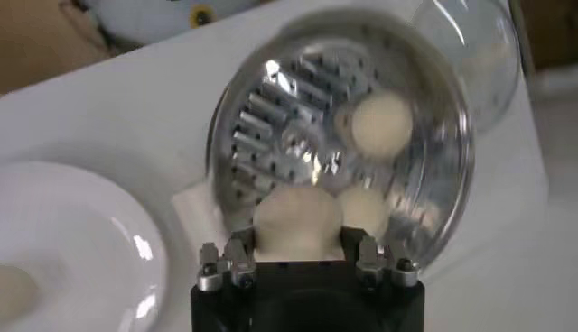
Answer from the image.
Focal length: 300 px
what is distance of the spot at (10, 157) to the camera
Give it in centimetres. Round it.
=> 40 cm
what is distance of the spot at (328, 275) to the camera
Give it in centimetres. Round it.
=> 16 cm
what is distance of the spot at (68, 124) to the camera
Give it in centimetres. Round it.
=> 41 cm
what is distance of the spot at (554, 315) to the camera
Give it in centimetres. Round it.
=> 74 cm
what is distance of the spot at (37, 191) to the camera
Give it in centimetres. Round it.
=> 40 cm
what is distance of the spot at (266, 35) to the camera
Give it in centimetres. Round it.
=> 48 cm
